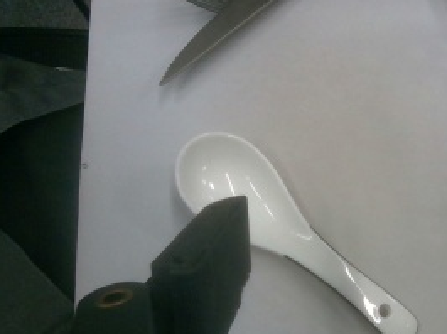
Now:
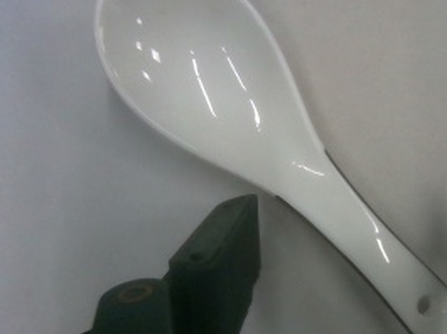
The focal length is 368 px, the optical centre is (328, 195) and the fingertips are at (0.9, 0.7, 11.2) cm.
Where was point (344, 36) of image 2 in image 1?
[312, 159]
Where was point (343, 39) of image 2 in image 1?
[312, 161]
